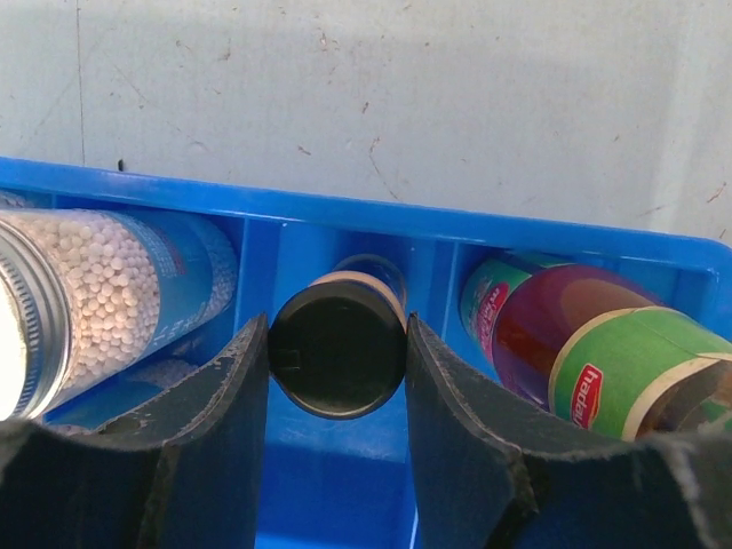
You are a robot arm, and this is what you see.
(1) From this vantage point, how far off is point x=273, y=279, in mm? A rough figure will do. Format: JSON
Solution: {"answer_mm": 252}
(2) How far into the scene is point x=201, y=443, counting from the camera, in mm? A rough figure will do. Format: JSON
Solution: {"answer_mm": 69}
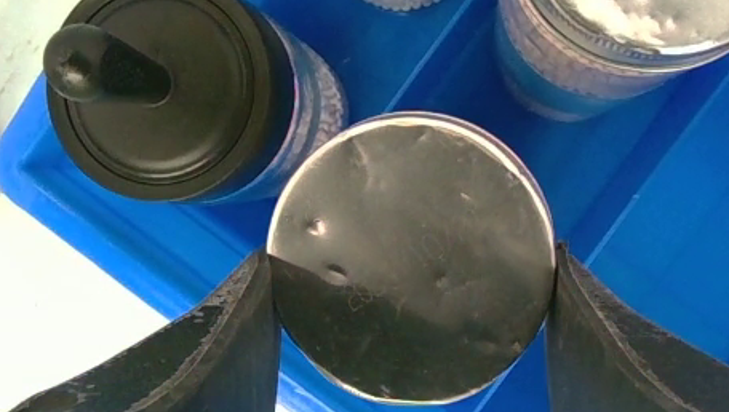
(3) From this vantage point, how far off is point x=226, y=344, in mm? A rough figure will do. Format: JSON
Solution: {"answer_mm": 96}
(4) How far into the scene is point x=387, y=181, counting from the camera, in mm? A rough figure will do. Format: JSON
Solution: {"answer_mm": 129}
